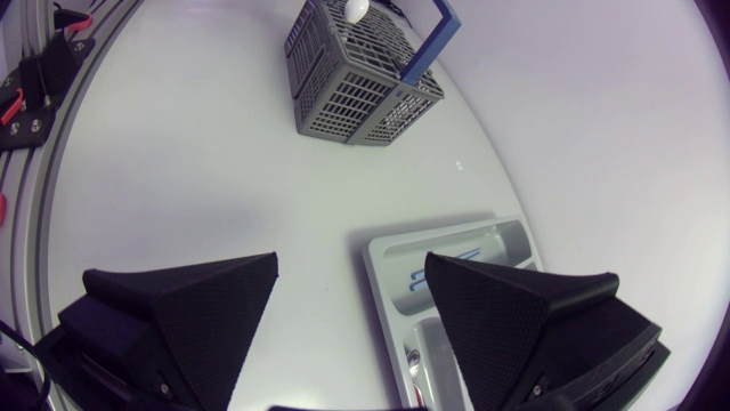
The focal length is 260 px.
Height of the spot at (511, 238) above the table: 2.8 cm
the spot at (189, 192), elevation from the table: 0.0 cm
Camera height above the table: 22.2 cm
